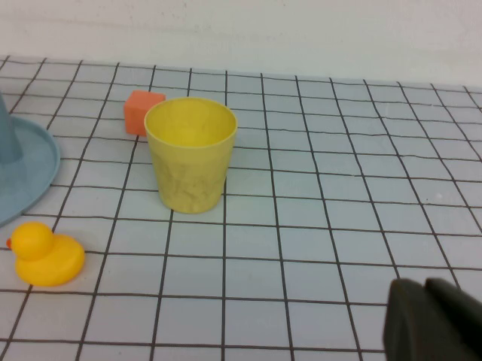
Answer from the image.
the cup located at x=191, y=153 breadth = 6.5 cm
the cup located at x=191, y=153 longest visible dimension = 10.4 cm
the cup located at x=191, y=153 z-depth = 35.1 cm
